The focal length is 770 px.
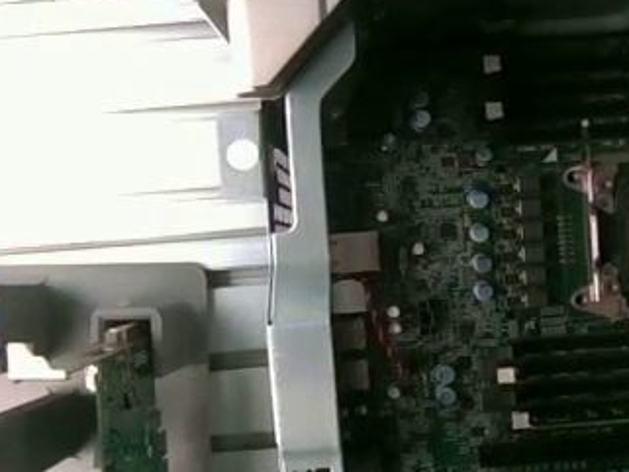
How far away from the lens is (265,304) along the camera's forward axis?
1.228 ft

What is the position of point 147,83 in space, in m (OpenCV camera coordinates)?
(-0.078, -0.072, 0.384)

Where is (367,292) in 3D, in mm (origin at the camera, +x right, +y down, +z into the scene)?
(21, 23, 304)

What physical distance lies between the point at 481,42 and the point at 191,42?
0.454 ft

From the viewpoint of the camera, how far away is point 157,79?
383 millimetres

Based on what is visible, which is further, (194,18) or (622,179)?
(194,18)

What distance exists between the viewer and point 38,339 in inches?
14.64

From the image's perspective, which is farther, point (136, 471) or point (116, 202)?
point (116, 202)

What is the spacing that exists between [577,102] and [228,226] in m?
0.172

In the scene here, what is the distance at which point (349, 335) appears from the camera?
1.093ft

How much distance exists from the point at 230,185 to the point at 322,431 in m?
0.073

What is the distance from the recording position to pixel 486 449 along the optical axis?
340mm

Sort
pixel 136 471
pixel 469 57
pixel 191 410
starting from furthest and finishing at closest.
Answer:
pixel 191 410 → pixel 469 57 → pixel 136 471

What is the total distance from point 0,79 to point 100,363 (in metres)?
0.172

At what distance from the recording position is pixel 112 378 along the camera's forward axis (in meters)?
0.305

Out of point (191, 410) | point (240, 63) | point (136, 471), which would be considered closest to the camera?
point (240, 63)

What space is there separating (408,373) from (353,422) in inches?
1.28

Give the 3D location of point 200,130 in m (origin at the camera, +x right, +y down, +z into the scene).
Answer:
(-0.053, -0.050, 0.380)

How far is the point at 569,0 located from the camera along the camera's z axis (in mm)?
305

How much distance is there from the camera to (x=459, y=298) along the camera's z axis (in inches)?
13.55

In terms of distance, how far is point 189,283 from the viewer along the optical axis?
1.229 ft

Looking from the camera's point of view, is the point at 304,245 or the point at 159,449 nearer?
the point at 304,245

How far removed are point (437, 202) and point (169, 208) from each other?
0.423 feet
